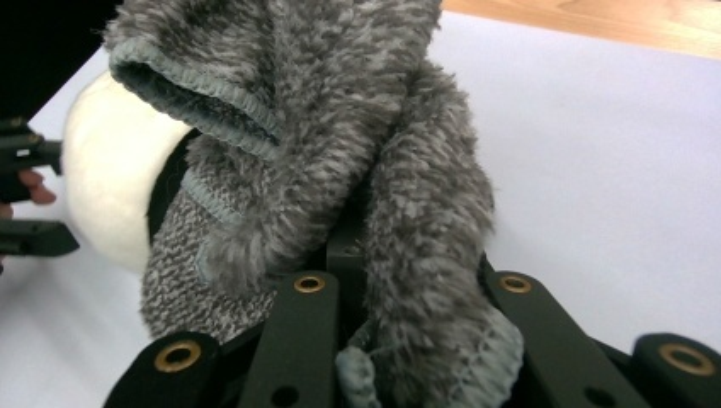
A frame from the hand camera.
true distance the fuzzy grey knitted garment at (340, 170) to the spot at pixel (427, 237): 0.026 metres
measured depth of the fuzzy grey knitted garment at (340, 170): 0.084 metres
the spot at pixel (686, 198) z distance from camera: 0.199 metres
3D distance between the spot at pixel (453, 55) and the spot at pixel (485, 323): 0.268 metres
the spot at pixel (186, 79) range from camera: 0.094 metres
